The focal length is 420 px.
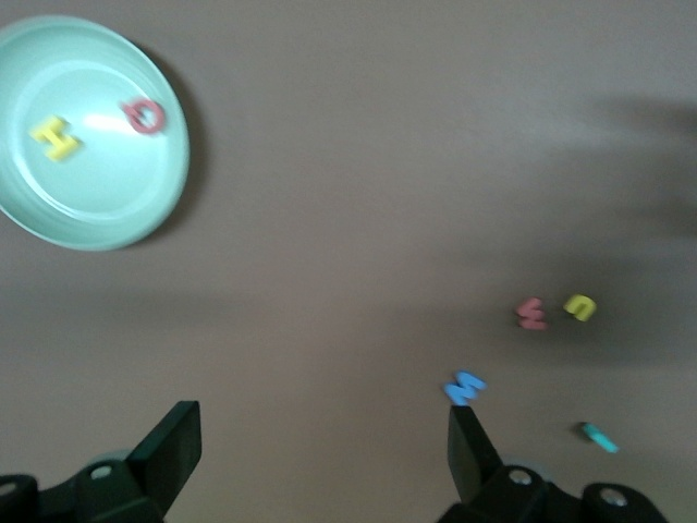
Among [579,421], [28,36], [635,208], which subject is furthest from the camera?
[579,421]

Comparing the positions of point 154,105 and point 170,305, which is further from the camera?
point 170,305

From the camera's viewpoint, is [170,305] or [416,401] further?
[416,401]

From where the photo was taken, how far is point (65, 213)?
40.6 centimetres

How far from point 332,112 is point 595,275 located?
320mm

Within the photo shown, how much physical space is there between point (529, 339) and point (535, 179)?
17.1 cm

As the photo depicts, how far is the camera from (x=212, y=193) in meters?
0.413

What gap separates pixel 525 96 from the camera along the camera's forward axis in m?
0.401

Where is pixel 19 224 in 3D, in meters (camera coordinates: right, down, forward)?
(-0.331, -0.041, 0.416)

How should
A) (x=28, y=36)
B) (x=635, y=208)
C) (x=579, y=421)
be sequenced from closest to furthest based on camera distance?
(x=28, y=36)
(x=635, y=208)
(x=579, y=421)

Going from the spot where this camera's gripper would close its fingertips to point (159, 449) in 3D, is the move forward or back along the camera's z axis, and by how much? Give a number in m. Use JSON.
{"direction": "back", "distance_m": 0.047}

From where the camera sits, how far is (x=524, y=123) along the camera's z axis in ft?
1.333

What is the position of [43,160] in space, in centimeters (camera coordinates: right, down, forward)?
(-29.4, -10.0, 39.8)

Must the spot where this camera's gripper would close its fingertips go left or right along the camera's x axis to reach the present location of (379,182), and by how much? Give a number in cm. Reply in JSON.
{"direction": "right", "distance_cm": 3.7}

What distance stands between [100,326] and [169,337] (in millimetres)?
72

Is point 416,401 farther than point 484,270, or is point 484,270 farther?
point 416,401

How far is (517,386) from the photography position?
47.1cm

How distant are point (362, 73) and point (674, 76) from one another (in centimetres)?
29.9

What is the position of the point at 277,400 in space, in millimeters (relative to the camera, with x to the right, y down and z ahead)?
(-83, 148, 465)

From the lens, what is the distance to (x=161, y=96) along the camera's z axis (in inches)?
15.01

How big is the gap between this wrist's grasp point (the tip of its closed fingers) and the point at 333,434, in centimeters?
33.8

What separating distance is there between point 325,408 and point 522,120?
362mm

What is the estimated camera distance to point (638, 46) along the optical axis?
39.3 centimetres

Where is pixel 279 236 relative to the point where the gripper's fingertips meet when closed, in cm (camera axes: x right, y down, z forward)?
(-6.3, -9.2, 26.0)

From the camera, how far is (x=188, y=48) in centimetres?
38.4

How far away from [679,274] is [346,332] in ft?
1.183

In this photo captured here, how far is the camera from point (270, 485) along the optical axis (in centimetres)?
48.9
